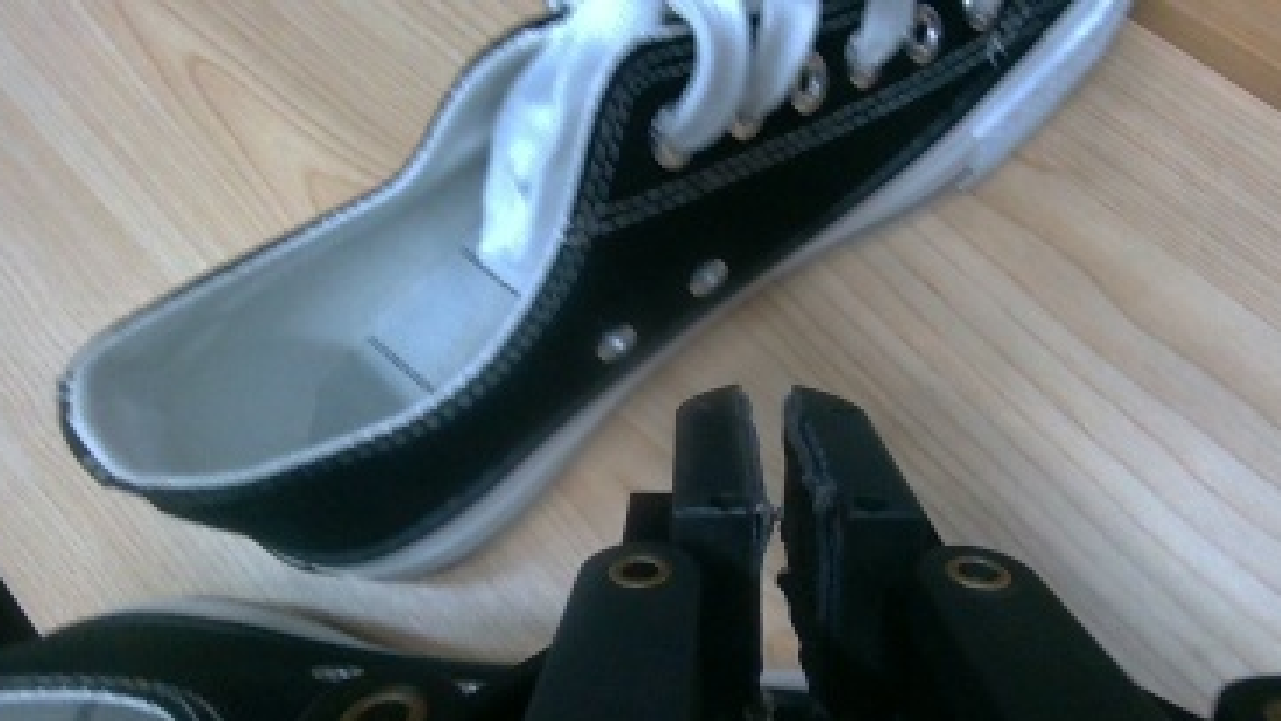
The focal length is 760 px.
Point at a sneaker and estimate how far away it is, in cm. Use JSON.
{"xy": [341, 404], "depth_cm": 18.2}
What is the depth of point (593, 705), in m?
0.057
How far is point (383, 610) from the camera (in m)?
0.177
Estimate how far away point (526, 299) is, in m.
0.121
